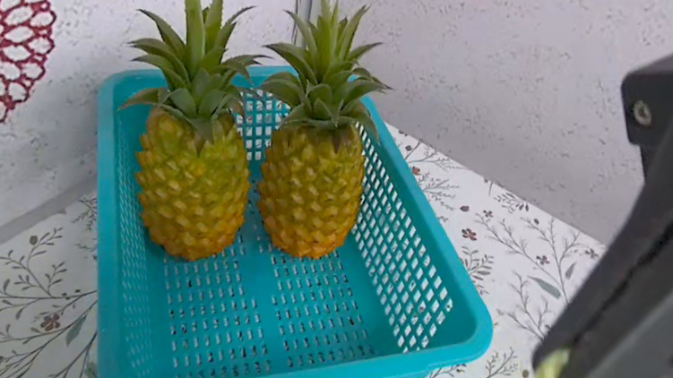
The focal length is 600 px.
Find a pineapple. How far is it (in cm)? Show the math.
Location: (314, 160)
Endpoints: (292, 254), (337, 10)
Size in pixels = √((337 − 292)² + (254 − 10)²) = 248 px
True size ≈ 21.4 cm
Distance = focal length × true size ÷ size in pixels = 600 × 21.4 ÷ 248 = 51.8 cm
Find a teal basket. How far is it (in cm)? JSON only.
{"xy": [261, 328], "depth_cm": 51.3}
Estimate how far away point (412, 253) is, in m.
0.507
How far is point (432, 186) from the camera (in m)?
0.679
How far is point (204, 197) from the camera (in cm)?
50.5
